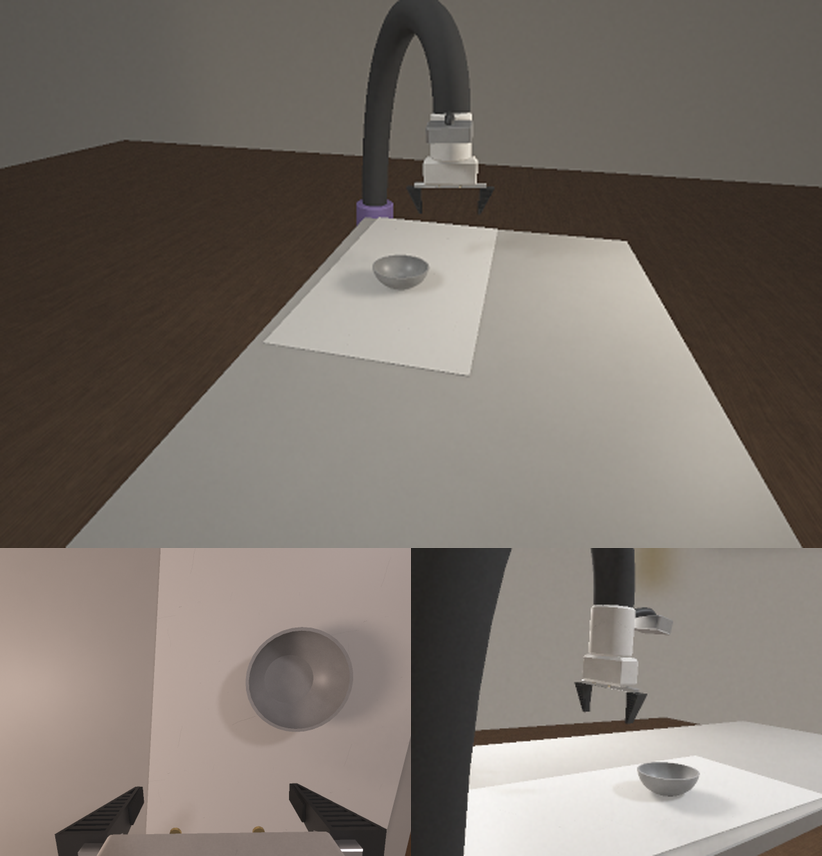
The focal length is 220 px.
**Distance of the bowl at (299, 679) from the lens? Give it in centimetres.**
23.0

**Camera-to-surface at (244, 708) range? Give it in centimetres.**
24.2

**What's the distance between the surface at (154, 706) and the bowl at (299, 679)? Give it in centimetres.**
15.8

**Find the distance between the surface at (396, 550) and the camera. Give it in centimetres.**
20.9

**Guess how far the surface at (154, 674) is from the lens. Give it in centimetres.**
24.5

